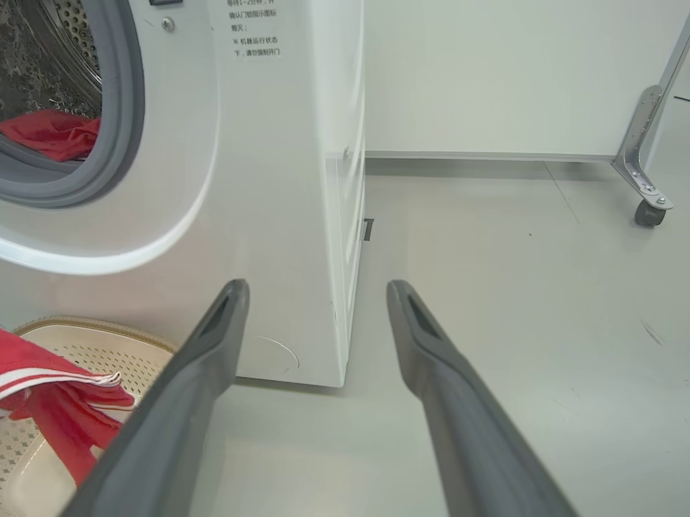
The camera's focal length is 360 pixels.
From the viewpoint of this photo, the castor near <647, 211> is 71.9 cm away.
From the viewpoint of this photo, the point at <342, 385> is 44.0 cm away.
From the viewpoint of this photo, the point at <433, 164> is 92.3 cm away.
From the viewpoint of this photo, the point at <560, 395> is 47.6 cm away.
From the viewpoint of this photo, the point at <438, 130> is 78.6 cm away.
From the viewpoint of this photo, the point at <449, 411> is 6.8 cm away.
